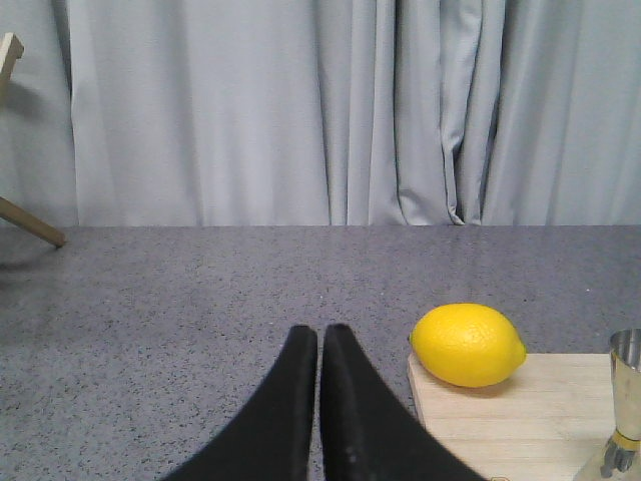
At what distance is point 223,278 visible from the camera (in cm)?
61.2

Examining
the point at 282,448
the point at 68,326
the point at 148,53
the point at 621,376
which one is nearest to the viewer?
the point at 282,448

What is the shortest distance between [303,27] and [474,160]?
297 mm

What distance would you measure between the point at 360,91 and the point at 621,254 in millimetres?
419

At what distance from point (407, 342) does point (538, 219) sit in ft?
1.298

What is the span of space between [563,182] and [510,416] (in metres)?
0.480

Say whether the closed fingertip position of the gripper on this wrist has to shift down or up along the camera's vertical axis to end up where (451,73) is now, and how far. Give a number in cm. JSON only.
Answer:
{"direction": "up", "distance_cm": 22.5}

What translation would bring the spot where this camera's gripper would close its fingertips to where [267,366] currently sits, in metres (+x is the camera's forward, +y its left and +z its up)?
(0.348, 0.050, -0.104)

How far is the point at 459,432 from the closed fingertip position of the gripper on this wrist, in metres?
0.303

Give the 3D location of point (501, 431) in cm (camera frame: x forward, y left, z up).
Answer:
(37.4, -13.5, -15.8)

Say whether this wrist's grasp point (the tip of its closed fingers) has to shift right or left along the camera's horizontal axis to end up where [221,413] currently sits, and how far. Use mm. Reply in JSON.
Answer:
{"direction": "left", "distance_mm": 82}

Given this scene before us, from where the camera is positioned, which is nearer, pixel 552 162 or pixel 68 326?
pixel 68 326

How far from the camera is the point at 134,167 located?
0.706 meters

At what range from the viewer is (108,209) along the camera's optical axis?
0.731 m

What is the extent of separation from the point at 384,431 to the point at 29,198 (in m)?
0.780

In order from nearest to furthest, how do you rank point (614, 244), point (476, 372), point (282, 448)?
point (282, 448) < point (476, 372) < point (614, 244)

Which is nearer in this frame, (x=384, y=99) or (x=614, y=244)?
(x=384, y=99)

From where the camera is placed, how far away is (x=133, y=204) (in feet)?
2.396

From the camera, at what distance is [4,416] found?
0.408 metres

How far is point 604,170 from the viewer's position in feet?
2.445

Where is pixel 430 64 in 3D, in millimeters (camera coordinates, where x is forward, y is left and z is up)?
(644, -141, 202)

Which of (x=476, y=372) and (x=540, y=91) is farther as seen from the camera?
(x=540, y=91)

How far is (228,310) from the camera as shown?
0.547 meters

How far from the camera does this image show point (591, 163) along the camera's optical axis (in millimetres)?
743

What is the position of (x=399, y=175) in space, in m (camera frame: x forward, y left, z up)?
(0.739, -0.117, 0.066)

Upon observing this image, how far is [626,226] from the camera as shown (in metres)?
0.762

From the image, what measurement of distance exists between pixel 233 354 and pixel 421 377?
0.588ft
